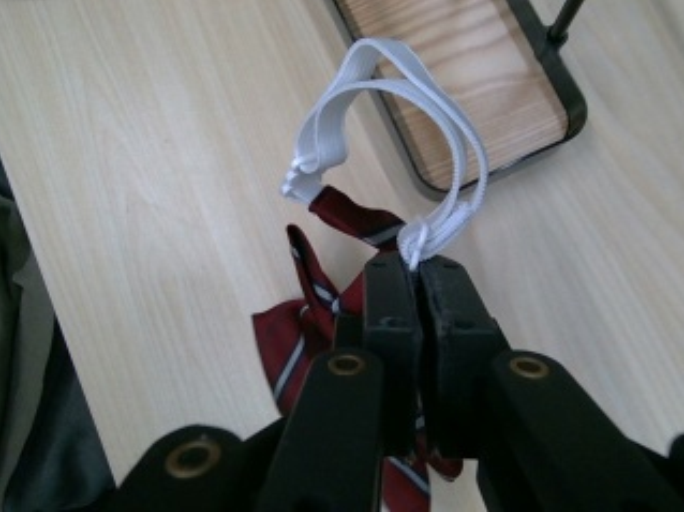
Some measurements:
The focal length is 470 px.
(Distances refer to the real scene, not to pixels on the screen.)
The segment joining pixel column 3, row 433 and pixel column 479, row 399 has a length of 0.390 m.
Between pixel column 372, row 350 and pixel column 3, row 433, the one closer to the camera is pixel column 372, row 350.
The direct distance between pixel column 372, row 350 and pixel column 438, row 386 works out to 0.013 m.
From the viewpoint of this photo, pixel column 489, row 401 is 0.071 m away.
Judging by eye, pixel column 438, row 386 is 0.077 m from the camera.
